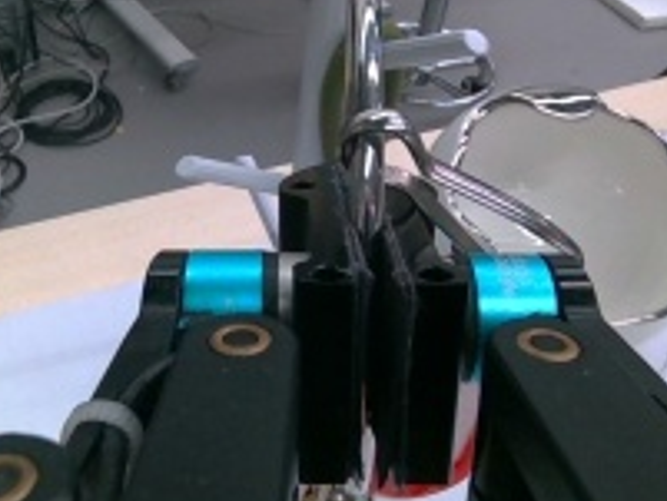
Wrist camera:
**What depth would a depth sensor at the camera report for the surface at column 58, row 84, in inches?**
59.7

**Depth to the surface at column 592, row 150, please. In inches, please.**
14.9

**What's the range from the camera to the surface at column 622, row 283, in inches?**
15.2

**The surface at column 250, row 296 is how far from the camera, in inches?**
3.3

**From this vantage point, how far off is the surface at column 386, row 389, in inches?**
3.5

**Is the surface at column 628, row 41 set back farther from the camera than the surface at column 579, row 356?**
yes

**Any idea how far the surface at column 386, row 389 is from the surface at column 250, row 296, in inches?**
0.8

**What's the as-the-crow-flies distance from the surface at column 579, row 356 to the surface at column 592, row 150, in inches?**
13.0

